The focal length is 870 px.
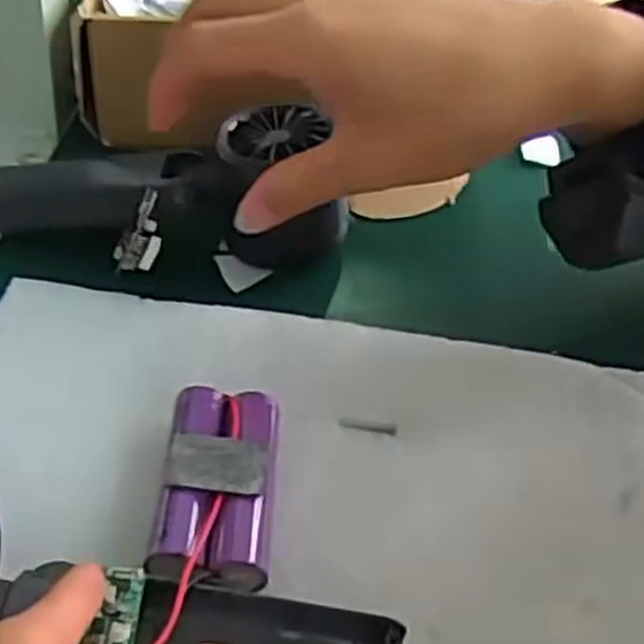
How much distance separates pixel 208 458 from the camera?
0.883 feet

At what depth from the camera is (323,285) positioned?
39.3 cm

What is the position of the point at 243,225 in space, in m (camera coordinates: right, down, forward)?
(-0.029, -0.036, 0.319)

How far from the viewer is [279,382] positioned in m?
0.32

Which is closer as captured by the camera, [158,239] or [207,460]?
[207,460]

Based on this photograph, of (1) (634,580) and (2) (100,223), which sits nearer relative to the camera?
(1) (634,580)

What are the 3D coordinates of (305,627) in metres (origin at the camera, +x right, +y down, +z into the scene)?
(-0.005, 0.084, 0.247)

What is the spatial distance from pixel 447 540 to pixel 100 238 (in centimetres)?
19.1

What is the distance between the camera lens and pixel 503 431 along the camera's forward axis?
0.33 m

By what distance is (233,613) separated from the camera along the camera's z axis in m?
0.24

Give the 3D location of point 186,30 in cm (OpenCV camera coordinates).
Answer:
(-4.5, -9.7, 28.3)

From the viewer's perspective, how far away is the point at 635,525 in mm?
298

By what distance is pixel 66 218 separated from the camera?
1.213 ft

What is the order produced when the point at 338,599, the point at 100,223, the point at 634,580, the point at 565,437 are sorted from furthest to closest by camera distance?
1. the point at 100,223
2. the point at 565,437
3. the point at 634,580
4. the point at 338,599

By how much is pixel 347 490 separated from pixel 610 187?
0.441ft

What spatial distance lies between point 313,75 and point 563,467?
0.520 feet

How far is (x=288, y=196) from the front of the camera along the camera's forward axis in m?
0.30

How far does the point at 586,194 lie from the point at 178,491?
0.17m

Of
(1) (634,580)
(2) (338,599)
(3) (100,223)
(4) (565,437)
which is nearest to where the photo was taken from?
(2) (338,599)

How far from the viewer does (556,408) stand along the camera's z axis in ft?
1.10

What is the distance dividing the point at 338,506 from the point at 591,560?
0.08m

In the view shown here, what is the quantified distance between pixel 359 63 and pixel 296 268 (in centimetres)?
12.8

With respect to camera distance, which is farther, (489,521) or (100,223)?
(100,223)
